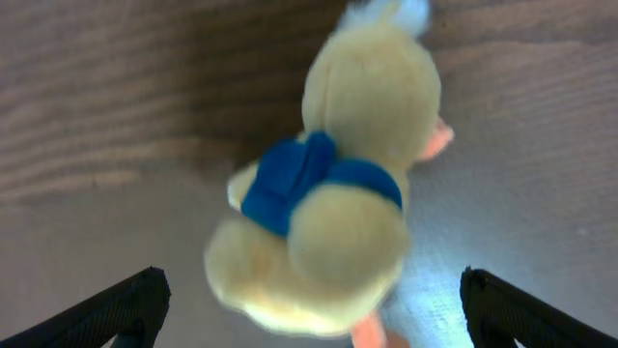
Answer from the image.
Less than 0.26 meters from the camera: is that where the spot at <258, 153> is? Answer yes or no.
Answer: Yes
Which is more close to camera, the spot at <344, 226> or the spot at <97, 279>?
Answer: The spot at <344, 226>
Taking the spot at <421, 111> as the reference, how far behind it is the spot at <463, 62> in depth? I need it in m.
Answer: 0.047 meters
How far is the spot at <97, 279> away from the spot at <331, 180>? I need it in m.
Answer: 0.172 meters
Distance, the spot at <344, 226> to the spot at <463, 62>? I need it in m.
Answer: 0.107 meters
Find the depth of the spot at <331, 180>. I need it in m.
Answer: 0.087 meters
What's the distance from my viewpoint to the spot at <204, 91>? I need it in m.
Answer: 0.156 meters
Distance from the spot at <204, 91> to the spot at <421, 111>? I need it in m.
Answer: 0.108 meters
